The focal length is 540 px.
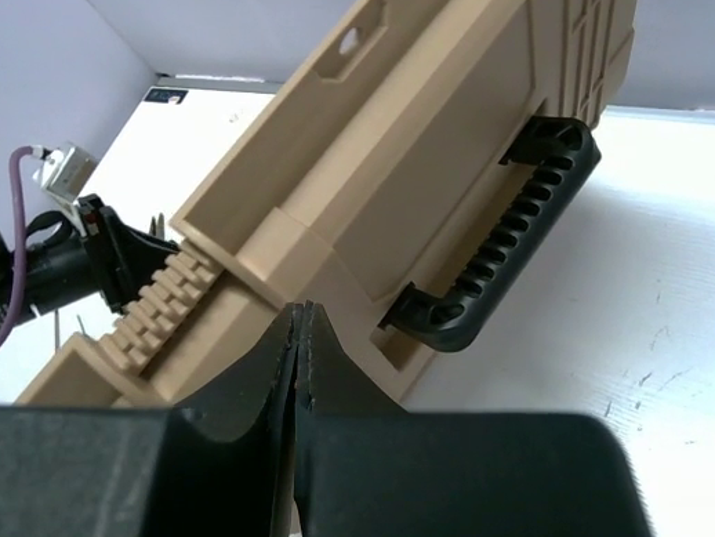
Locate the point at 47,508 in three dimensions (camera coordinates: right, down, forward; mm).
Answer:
(-17, 14, 29)

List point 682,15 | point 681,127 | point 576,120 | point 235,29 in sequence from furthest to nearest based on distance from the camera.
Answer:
point 235,29 → point 681,127 → point 682,15 → point 576,120

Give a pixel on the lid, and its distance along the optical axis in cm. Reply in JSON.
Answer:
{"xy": [412, 164], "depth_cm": 22.5}

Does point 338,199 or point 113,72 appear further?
point 113,72

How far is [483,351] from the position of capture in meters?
0.56

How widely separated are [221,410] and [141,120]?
104.7cm

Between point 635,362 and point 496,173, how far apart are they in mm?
315

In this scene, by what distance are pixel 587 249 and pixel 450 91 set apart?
0.41 meters

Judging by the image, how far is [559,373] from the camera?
53.0cm

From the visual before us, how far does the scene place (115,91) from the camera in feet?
3.36

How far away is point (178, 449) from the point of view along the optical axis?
38 millimetres

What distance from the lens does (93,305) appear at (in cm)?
80.7

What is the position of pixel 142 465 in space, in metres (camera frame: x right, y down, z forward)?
(-0.013, 0.012, 0.032)

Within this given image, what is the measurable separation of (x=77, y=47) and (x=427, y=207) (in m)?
0.95

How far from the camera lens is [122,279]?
0.47m

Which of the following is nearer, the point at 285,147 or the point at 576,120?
the point at 285,147

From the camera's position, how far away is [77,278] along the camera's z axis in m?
0.45

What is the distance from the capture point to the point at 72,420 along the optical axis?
1.29 inches
